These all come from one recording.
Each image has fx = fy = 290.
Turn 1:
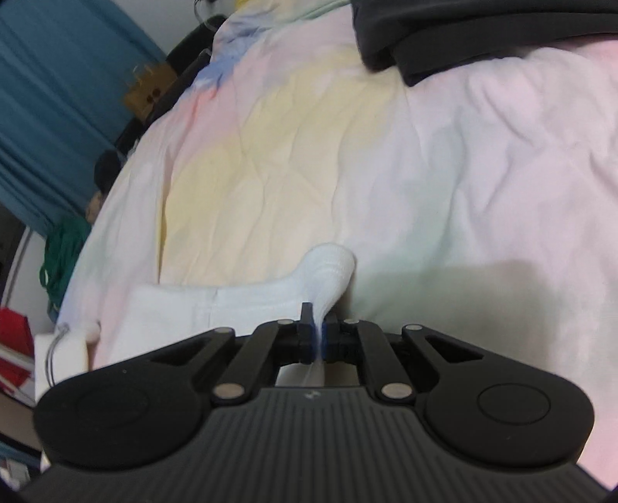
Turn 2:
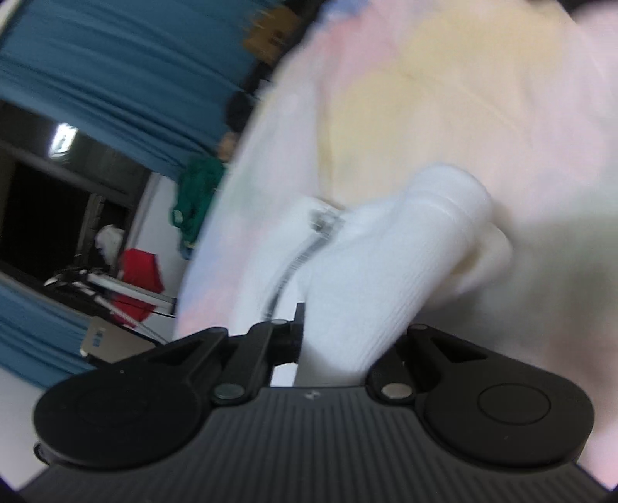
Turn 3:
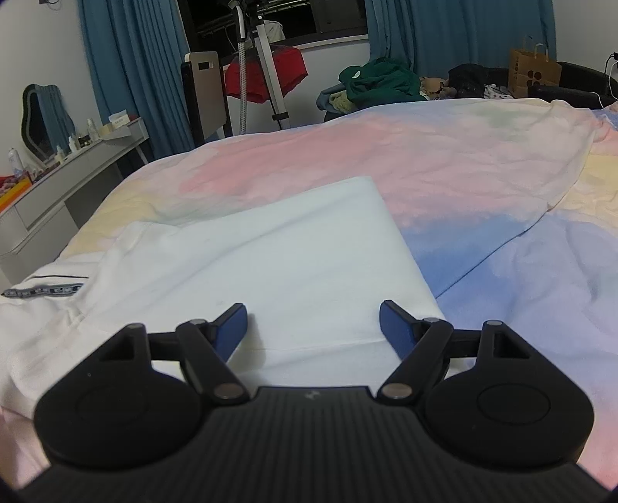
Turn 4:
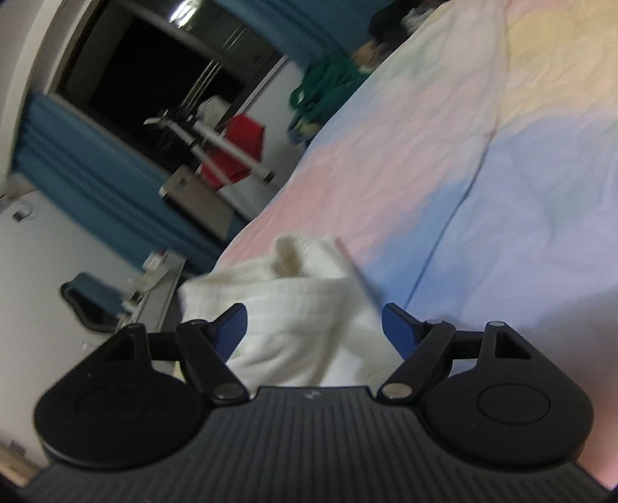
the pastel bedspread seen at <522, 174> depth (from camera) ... 199mm
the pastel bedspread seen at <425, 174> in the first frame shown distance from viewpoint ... 184mm
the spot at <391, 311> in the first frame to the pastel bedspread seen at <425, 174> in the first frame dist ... 96mm
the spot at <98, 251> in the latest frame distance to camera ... 1816mm
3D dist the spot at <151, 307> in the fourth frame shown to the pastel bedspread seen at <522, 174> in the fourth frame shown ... 1790mm
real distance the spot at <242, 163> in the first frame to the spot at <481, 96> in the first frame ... 254mm
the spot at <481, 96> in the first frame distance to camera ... 176mm
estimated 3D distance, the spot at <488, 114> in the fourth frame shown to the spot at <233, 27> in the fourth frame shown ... 1837mm
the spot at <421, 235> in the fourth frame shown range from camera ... 259mm
